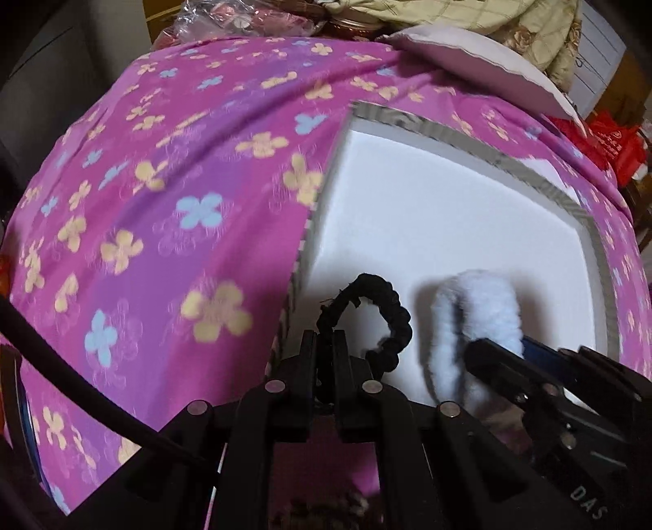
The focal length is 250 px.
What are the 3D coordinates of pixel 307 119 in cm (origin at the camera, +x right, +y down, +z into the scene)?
(-1.8, -15.4, 21.6)

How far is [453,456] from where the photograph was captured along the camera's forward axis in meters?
0.047

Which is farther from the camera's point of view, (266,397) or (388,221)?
(388,221)

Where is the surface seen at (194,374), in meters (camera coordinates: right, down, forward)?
(-0.077, 0.059, 0.124)

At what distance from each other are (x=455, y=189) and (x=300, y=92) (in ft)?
0.636

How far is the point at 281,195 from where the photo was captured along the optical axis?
0.554ft

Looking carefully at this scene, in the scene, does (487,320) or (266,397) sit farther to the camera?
(487,320)

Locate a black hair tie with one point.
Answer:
[377, 321]

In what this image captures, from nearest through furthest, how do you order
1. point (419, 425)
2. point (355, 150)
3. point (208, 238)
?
point (419, 425) < point (208, 238) < point (355, 150)

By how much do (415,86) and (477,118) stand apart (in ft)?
0.337

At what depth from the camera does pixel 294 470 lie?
0.360ft

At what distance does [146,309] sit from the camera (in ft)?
0.446

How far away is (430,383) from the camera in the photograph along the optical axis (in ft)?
0.434

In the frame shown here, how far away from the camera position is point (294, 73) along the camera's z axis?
243 mm

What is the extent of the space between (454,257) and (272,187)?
0.140 metres

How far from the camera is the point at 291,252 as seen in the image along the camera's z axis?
16.0 cm

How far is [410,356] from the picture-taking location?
5.44 inches

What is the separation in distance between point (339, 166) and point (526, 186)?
206mm
